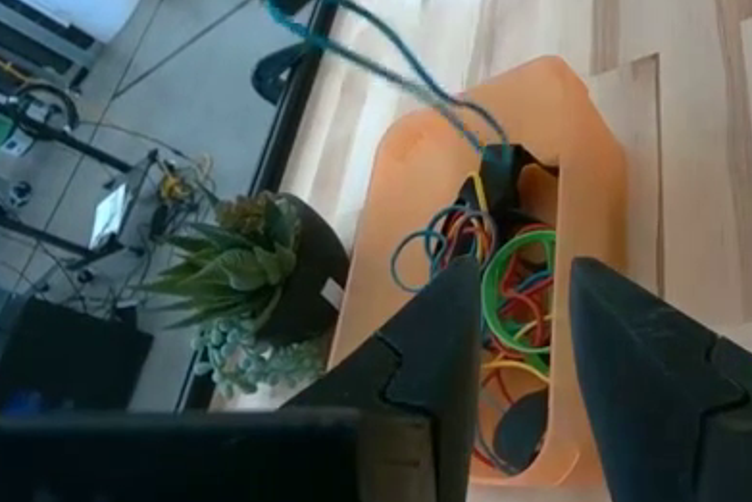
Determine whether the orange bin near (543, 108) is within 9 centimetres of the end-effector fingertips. no
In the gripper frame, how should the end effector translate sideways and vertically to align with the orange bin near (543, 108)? right 2.6 centimetres, then down 2.0 centimetres
